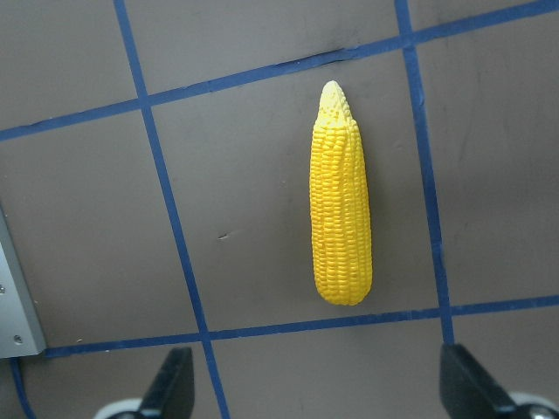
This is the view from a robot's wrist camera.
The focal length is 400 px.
What's the corn at (341, 217)'s width? Tell me briefly. About 0.047 m, judging by the image.
How much does the corn at (341, 217) measure along its longest side? Tell me briefly. Somewhere around 0.183 m.
